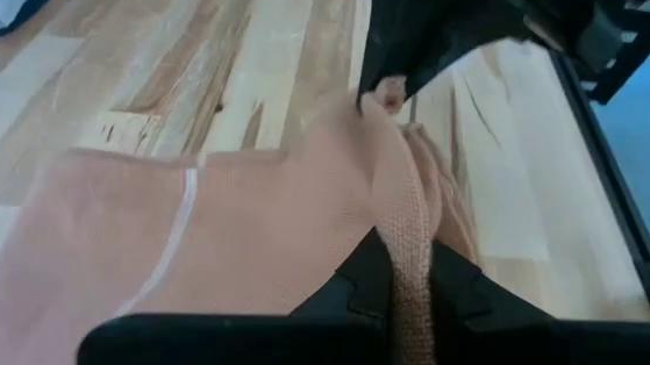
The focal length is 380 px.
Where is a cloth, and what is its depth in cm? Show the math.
Position in the image: (221, 236)
Opposite edges: (9, 237), (472, 235)
Size in pixels = sqrt((472 - 9)**2 + (237 - 235)**2) = 463 px
Physical size ~ 27.6 cm
Depth = focal length * physical size / size in pixels = 380 * 27.6 / 463 = 22.7 cm
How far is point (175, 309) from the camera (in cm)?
19.2
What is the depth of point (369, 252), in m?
0.084
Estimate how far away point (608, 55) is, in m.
0.187
